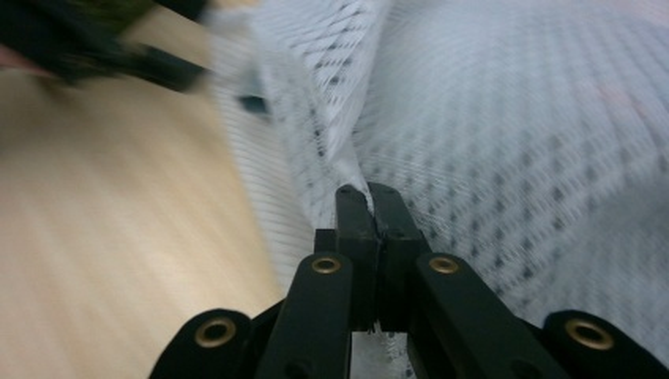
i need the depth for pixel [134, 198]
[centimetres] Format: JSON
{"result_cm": 23.6}

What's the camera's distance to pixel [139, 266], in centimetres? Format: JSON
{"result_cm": 21.8}

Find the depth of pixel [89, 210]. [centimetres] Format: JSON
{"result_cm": 23.5}

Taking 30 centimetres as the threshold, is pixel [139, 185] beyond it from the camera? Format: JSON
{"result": false}

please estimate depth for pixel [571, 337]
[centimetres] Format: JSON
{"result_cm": 5.4}

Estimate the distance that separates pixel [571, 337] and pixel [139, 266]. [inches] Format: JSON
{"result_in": 9.1}

